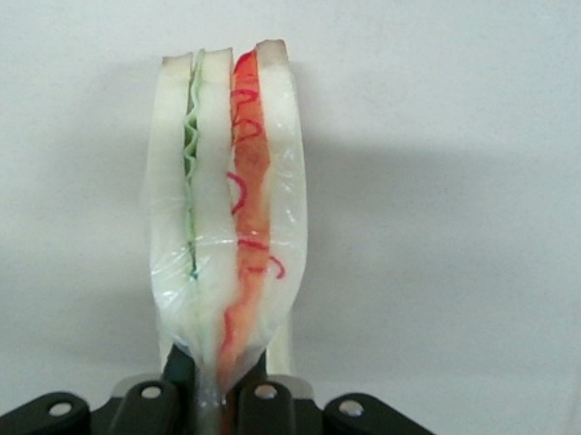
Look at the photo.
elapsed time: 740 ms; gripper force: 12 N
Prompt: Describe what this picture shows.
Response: A wrapped sandwich with white bread and green and orange-red fillings is held upright by black gripper fingers against a plain pale background.

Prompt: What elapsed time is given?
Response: 740 ms

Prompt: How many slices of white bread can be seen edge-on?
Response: Three slices

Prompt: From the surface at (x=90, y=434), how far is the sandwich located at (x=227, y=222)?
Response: Looks like 58 mm.

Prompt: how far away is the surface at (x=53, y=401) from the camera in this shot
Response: It's roughly 110 mm from the lens.

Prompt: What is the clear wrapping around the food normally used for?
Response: It keeps food fresh, clean and held together.

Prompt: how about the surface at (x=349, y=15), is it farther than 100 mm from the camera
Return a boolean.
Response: true

